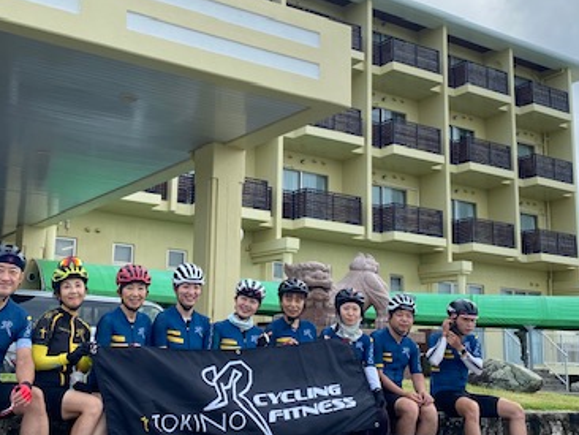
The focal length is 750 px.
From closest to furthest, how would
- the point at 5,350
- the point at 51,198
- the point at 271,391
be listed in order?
the point at 5,350, the point at 271,391, the point at 51,198

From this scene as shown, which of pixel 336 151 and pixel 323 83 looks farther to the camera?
pixel 336 151

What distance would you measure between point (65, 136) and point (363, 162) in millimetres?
15227

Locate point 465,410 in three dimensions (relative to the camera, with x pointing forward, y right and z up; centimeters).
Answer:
(726, 165, -182)

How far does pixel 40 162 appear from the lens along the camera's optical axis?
15188 mm

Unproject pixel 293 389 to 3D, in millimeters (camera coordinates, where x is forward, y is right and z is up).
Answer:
(6449, 29, -1480)

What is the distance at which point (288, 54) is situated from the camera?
36.9ft

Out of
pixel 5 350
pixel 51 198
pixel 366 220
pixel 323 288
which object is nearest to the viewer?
pixel 5 350

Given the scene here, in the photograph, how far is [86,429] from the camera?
17.4 feet

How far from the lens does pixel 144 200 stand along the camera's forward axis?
72.2 feet

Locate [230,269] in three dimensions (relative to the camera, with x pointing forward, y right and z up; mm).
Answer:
(13202, -1058, -926)

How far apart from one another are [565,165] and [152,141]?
78.4ft

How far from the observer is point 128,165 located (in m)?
15.5

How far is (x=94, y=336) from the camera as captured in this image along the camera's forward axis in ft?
18.8

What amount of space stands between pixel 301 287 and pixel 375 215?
2097 centimetres

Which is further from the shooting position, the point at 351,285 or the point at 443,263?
the point at 443,263

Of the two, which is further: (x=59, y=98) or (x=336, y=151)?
(x=336, y=151)

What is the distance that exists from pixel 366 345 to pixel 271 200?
1755 cm

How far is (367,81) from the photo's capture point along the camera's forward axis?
27.3m

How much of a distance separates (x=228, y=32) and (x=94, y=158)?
546cm

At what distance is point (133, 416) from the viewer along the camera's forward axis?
5.52 metres

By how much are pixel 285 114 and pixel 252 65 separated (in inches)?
57.3

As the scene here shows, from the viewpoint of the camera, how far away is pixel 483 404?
24.6 feet
